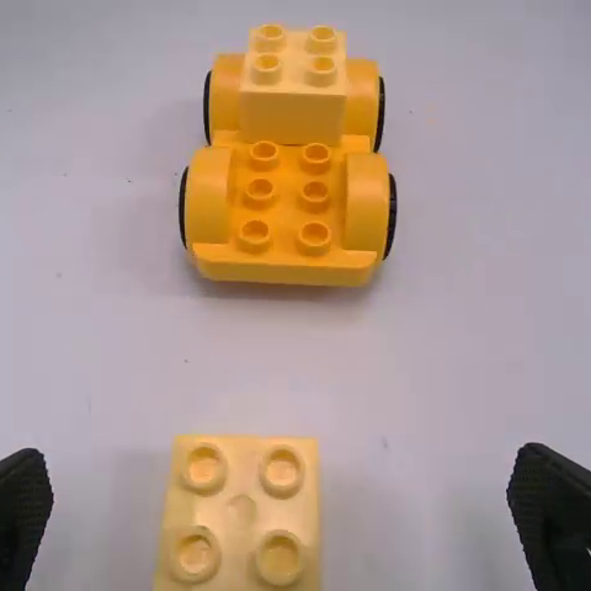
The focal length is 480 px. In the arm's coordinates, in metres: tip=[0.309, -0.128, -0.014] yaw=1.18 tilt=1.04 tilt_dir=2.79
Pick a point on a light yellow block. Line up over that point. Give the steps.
Light yellow block: at (294, 74)
Spot straight below the gripper: (282, 477)
Error right in the image ≈ 0.006 m
Error up in the image ≈ 0.112 m
Image right, in the arm's axes = (cos(yaw), sin(yaw)) = (cos(1.18), sin(1.18)) = (0.381, 0.925)
Image up, in the arm's axes = (-sin(yaw), cos(yaw)) = (-0.925, 0.381)
Move = error right · image right + error up · image up = 0.006 · (0.381, 0.925) + 0.112 · (-0.925, 0.381) = (-0.101, 0.048) m
Goal = tip + move = (0.309, -0.128) + (-0.101, 0.048) = (0.208, -0.080) m
Distance to move = √((-0.101)² + 0.048²) = 0.112 m
Lined up before the move (within 0.02 m)? 0.112 ≥ 0.02, so no
